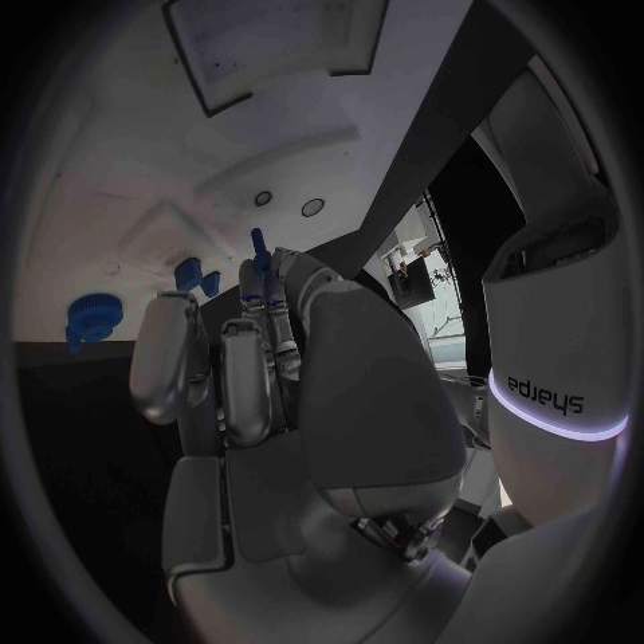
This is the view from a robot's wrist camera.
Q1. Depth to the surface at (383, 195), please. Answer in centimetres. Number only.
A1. 19.4

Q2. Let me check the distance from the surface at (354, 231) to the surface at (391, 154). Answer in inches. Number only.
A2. 5.6

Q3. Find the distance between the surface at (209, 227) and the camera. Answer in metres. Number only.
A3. 0.113

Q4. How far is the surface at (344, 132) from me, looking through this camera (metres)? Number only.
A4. 0.090

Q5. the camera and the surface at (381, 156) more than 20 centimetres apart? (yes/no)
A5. No.

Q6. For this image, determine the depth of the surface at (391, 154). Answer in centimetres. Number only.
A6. 12.7

